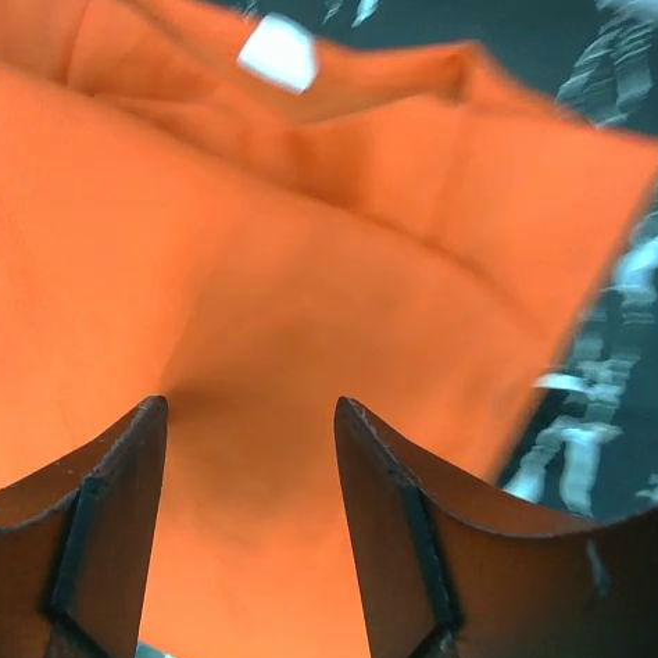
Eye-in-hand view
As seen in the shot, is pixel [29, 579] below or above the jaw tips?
below

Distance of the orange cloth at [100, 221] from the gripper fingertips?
6.4 centimeters

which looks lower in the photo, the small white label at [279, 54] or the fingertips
the fingertips

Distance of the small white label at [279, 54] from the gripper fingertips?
12.6 centimeters

